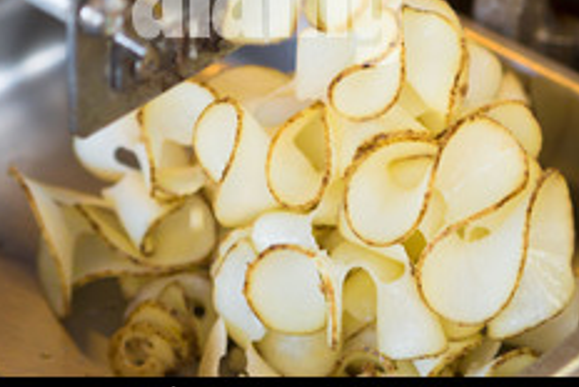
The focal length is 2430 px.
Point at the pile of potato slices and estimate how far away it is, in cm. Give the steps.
Pixel: (325, 188)
Edges: (46, 293), (530, 113)
Size in pixels = √((530 - 46)² + (293 - 113)²) = 516 px
True size ≈ 17.6 cm
Depth = focal length × true size / size in pixels = 2430 × 17.6 / 516 = 82.9 cm
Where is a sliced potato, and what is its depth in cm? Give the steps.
Pixel: (542, 260)
Edges: (522, 330), (562, 176)
Size in pixels = √((562 - 522)² + (330 - 176)²) = 159 px
True size ≈ 5.4 cm
Depth = focal length × true size / size in pixels = 2430 × 5.4 / 159 = 82.5 cm
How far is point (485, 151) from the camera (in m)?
0.816
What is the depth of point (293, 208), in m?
0.818
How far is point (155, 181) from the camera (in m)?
0.872
